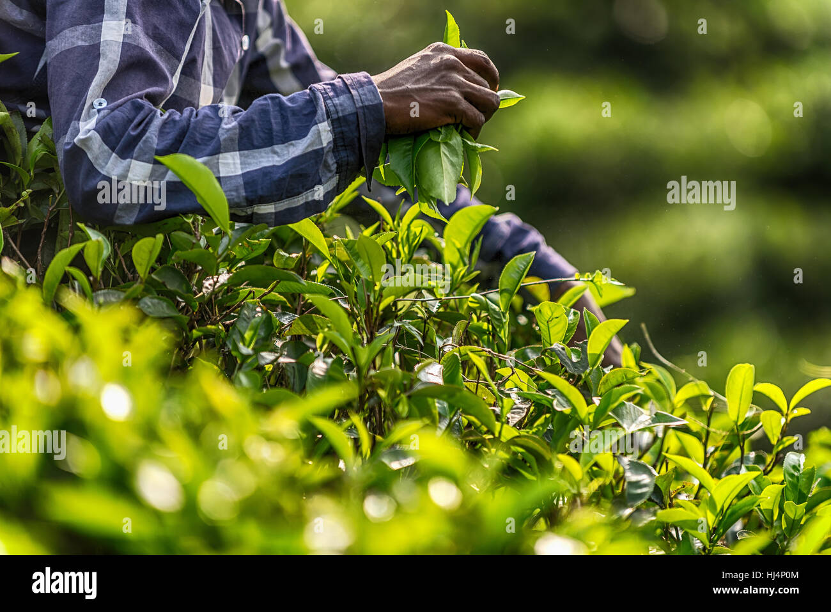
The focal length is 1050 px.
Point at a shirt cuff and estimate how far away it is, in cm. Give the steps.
Position in the image: (354, 124)
Edges: (351, 74), (367, 185)
Size in the image = √((367 - 351)² + (185 - 74)²) = 112 px
Physical size ≈ 10.5 cm
Depth = focal length · physical size / size in the image = 1050 · 10.5 / 112 = 98.4 cm
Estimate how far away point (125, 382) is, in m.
0.692
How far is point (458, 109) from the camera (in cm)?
96.8
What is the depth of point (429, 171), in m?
0.953
